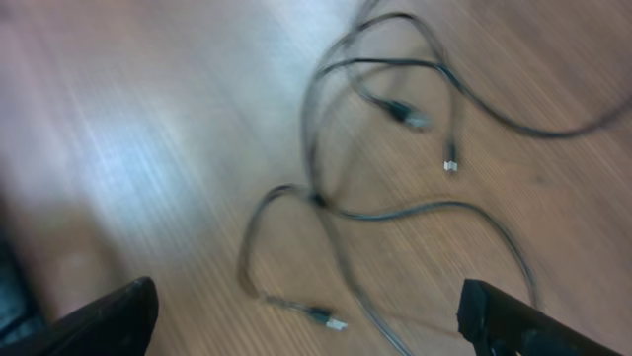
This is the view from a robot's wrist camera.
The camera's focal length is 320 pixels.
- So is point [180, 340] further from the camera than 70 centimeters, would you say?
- no
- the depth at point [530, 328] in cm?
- 6.7 centimeters
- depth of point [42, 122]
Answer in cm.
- 34.0 centimeters
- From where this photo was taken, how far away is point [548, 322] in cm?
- 6.7 centimeters
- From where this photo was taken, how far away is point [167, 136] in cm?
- 31.0 centimeters
